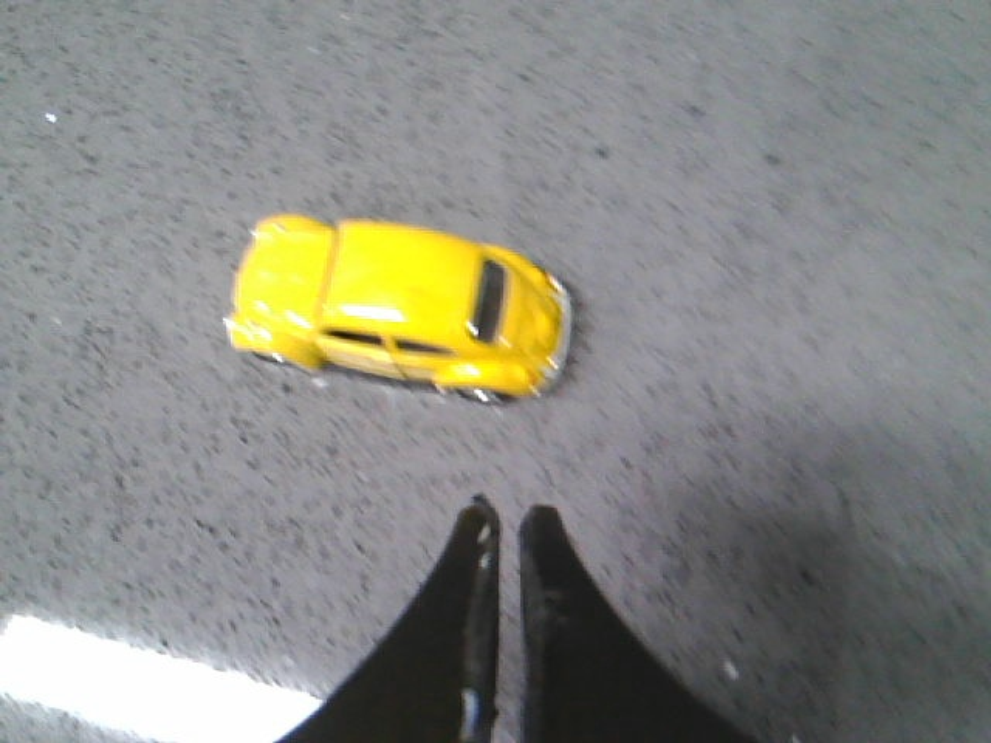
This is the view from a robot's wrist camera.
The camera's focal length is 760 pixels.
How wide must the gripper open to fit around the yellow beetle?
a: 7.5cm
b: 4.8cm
b
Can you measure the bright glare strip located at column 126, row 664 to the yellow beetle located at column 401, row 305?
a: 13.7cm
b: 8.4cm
a
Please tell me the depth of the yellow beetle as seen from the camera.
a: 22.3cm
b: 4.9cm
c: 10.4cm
a
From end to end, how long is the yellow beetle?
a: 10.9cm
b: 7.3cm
a
